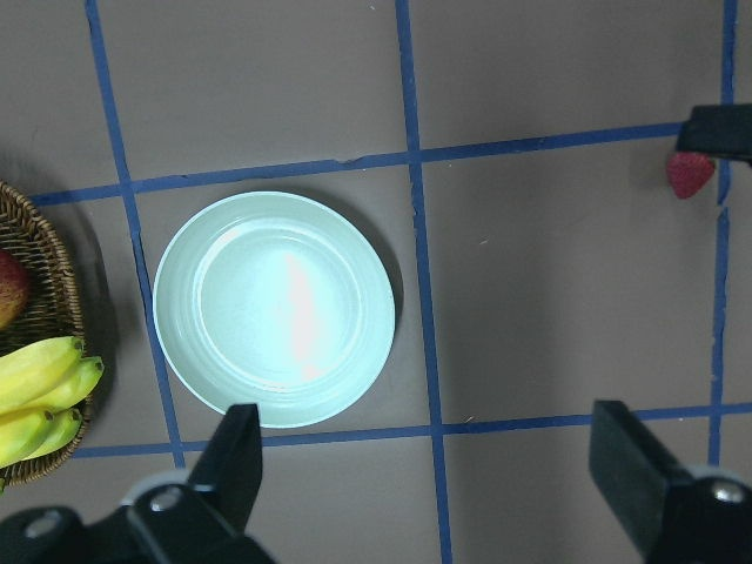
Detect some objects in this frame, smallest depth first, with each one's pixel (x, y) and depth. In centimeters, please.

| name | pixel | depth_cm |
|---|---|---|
| yellow banana | [31, 371] | 38.9 |
| red strawberry | [687, 173] | 40.0 |
| yellow banana | [21, 432] | 40.7 |
| yellow banana | [80, 380] | 41.7 |
| red apple | [14, 281] | 43.0 |
| yellow banana | [65, 425] | 43.4 |
| light green plate | [276, 302] | 45.9 |
| brown wicker basket | [52, 309] | 46.7 |

